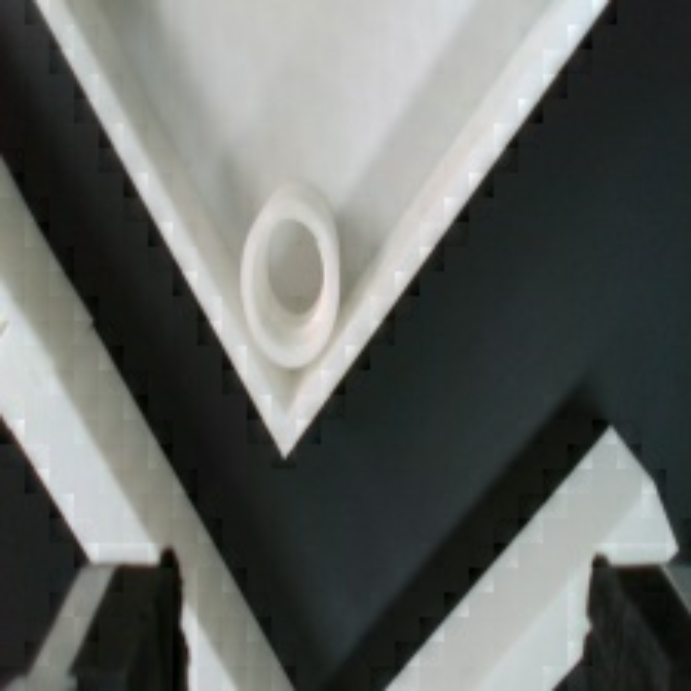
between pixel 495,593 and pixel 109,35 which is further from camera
Pixel 495,593 lies farther out.
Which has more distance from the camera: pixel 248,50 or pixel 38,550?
It's pixel 38,550.
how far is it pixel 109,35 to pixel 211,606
About 12.3 centimeters apart.
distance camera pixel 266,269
Maybe 17.2 centimeters.
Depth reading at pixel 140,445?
It's about 19.1 centimeters away.
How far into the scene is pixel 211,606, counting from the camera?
Roughly 19.2 centimeters.
